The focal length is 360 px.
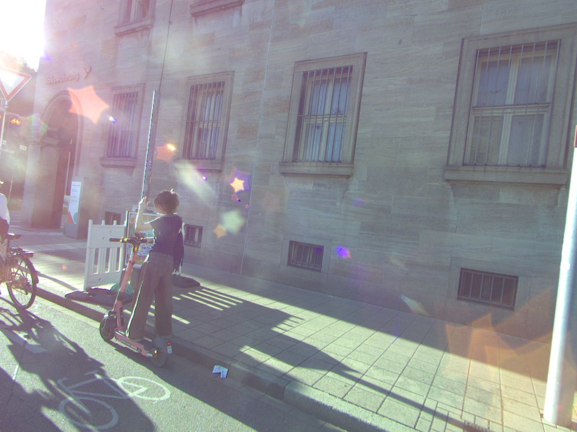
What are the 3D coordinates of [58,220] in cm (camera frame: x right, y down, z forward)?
(-942, 16, 1417)

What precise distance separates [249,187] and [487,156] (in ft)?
15.9

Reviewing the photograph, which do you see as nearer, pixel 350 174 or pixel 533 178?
pixel 533 178

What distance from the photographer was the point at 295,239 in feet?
25.3

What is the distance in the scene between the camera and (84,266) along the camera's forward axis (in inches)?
295

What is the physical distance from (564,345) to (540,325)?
37 centimetres

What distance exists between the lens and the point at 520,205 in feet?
19.1

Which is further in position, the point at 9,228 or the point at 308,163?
the point at 308,163

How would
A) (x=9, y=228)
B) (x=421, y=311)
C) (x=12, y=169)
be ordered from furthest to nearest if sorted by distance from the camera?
1. (x=12, y=169)
2. (x=421, y=311)
3. (x=9, y=228)

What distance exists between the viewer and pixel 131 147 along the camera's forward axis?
1053 cm

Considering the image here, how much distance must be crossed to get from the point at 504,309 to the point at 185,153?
311 inches

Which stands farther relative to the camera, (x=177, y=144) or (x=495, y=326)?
(x=177, y=144)

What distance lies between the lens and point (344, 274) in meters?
7.13

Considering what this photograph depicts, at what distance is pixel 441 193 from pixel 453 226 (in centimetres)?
60

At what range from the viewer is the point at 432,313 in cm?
630

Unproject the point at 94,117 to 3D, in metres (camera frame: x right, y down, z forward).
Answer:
(-6.45, -3.16, 11.65)

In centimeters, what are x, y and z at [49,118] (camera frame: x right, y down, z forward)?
(-909, -357, 1323)

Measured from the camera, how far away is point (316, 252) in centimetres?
758

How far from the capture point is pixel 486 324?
587cm

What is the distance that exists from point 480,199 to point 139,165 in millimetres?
8802

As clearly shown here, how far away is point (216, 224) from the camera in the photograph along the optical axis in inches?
346

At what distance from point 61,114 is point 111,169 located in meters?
4.66

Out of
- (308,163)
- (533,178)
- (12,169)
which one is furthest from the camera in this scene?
(12,169)
